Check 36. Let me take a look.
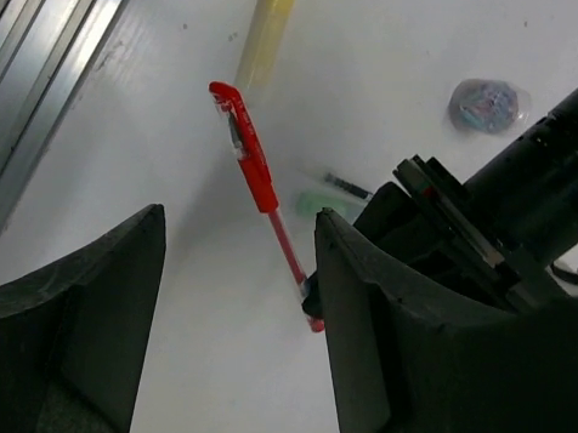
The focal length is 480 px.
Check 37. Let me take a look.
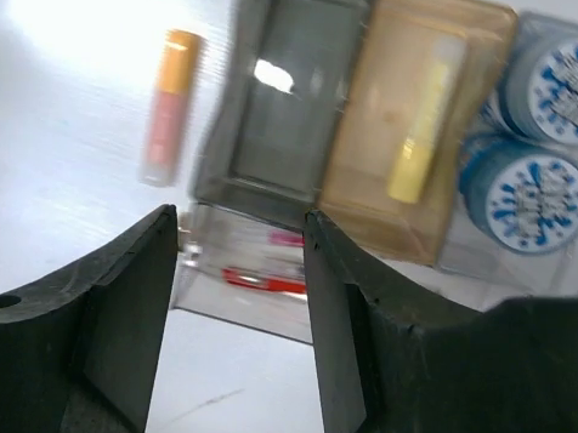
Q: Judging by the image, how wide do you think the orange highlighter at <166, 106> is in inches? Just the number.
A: 1.1
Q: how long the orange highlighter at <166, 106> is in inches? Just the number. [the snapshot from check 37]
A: 4.8
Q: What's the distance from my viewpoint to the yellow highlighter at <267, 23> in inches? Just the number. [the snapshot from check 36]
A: 15.1
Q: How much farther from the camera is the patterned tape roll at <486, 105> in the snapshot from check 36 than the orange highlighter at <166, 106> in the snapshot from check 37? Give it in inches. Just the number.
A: 5.0
